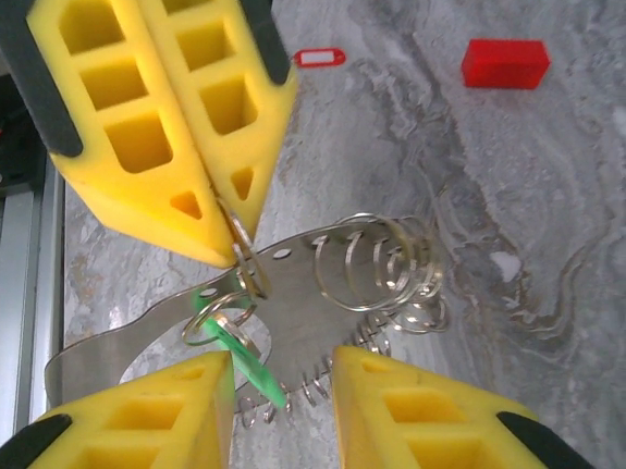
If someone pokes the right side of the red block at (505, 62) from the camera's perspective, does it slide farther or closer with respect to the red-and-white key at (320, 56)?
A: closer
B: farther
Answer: A
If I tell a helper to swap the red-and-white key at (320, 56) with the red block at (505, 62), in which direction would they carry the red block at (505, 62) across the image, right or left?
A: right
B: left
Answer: B
